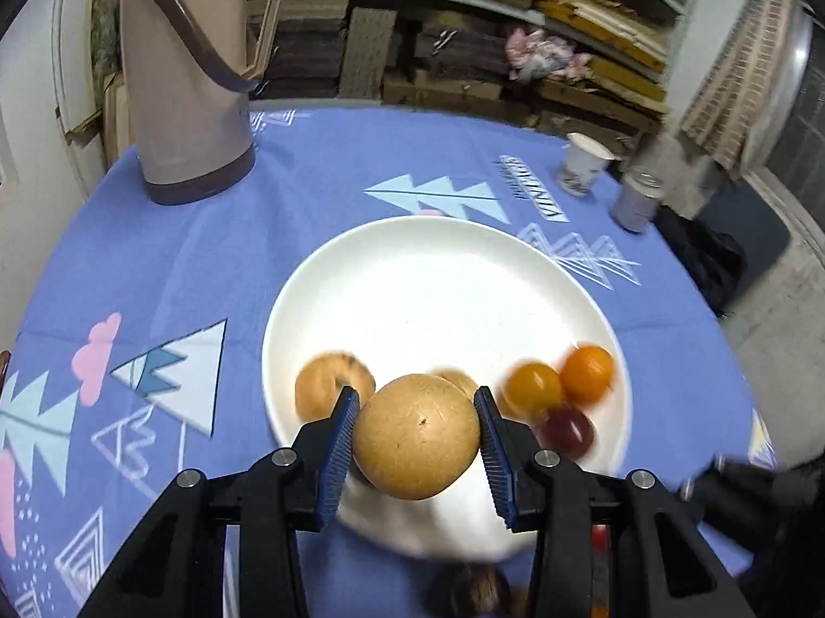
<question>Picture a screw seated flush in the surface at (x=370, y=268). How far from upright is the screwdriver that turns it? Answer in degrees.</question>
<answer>29</answer>
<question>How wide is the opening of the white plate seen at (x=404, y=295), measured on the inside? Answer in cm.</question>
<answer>24.6</answer>
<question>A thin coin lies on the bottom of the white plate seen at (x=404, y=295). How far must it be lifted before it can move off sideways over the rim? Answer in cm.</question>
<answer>3.1</answer>
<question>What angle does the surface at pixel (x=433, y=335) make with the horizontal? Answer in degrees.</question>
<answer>2</answer>
